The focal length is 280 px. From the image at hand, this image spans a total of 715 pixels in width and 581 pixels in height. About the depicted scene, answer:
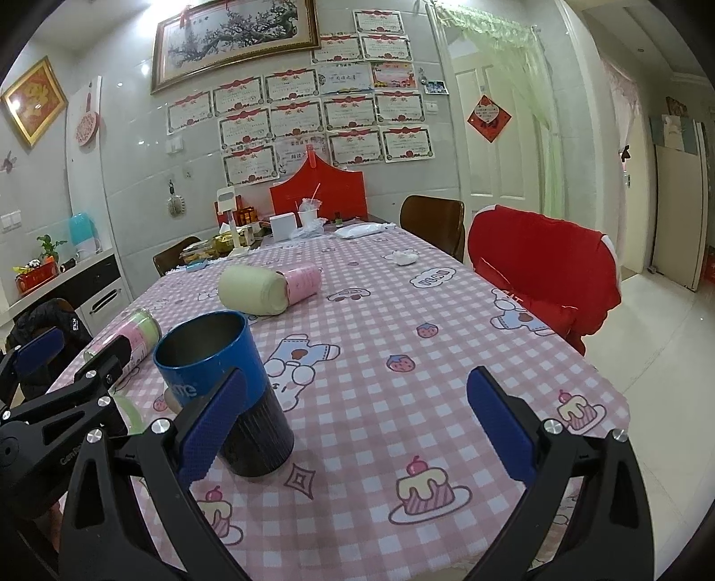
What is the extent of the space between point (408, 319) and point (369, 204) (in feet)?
3.749

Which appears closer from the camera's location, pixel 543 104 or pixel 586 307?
pixel 586 307

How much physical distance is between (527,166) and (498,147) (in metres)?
0.297

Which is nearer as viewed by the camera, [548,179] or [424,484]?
[424,484]

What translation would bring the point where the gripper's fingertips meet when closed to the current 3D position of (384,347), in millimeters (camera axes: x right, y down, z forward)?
(30, 25, 174)

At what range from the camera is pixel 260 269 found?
0.401 m

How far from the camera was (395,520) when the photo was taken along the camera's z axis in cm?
12.6

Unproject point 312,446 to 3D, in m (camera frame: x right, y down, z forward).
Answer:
(-0.034, 0.121, 0.192)

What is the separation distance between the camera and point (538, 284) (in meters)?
0.503

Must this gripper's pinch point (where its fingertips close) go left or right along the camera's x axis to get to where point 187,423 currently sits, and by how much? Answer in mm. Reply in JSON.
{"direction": "left", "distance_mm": 55}

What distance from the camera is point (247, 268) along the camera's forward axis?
40.4 cm

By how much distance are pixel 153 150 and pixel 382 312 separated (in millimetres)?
1541

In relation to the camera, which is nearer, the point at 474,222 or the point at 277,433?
the point at 277,433

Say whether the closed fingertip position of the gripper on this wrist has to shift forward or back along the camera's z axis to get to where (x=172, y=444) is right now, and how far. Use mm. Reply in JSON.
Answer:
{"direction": "back", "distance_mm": 69}

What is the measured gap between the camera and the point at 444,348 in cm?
28.2

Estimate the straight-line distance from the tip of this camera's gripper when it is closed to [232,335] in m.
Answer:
0.094

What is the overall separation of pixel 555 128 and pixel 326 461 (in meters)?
2.283

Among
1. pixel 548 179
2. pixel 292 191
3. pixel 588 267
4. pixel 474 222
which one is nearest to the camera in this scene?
pixel 588 267

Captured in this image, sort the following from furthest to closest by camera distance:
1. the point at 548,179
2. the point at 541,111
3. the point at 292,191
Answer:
the point at 548,179 → the point at 541,111 → the point at 292,191

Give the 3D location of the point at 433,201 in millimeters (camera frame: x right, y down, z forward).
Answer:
(277, -323, 922)

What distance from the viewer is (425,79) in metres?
1.155

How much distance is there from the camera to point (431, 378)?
0.805 ft

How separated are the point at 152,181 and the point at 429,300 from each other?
5.061 feet

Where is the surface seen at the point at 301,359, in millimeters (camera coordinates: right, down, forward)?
(-62, 76, 303)

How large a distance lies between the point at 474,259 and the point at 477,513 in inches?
26.42

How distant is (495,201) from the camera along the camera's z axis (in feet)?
6.706

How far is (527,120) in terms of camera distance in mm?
1486
